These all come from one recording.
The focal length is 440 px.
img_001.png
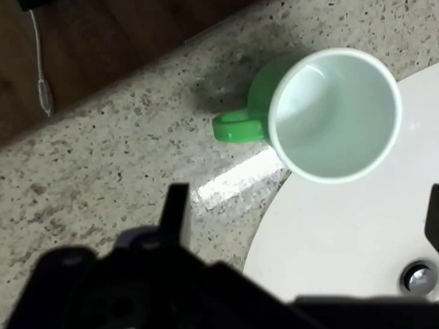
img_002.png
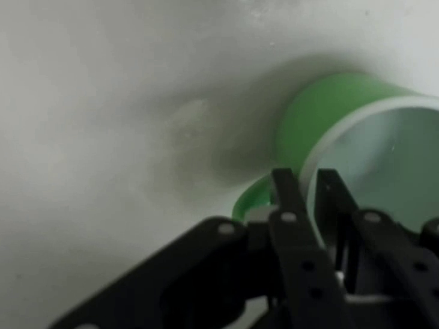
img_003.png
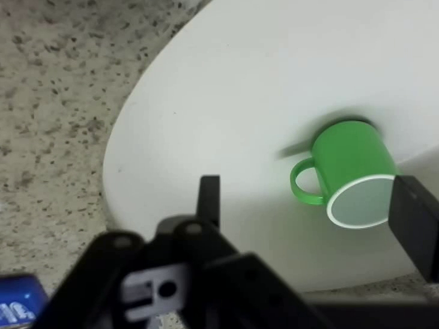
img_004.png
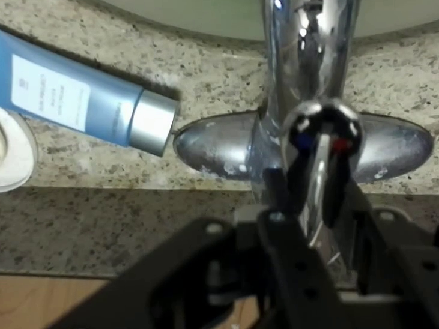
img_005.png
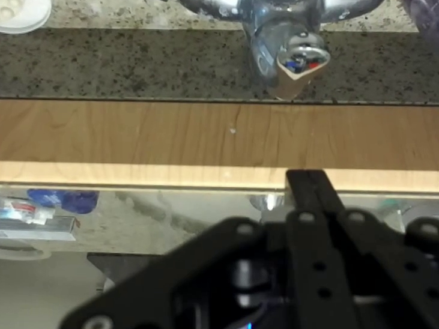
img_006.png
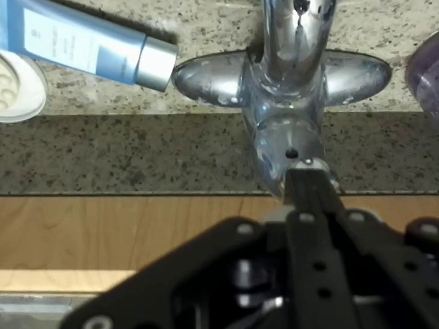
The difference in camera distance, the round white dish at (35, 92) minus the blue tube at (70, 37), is 59 millimetres.
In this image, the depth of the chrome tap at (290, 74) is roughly 230 millimetres.
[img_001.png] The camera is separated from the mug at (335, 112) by 324 millimetres.
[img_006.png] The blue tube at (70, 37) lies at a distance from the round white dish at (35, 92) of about 80 millimetres.
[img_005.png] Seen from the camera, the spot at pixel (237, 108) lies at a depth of 328 millimetres.
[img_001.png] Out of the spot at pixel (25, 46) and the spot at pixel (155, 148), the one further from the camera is the spot at pixel (25, 46).
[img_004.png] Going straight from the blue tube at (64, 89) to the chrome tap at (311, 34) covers 155 millimetres.
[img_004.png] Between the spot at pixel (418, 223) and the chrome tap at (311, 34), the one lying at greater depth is the spot at pixel (418, 223).
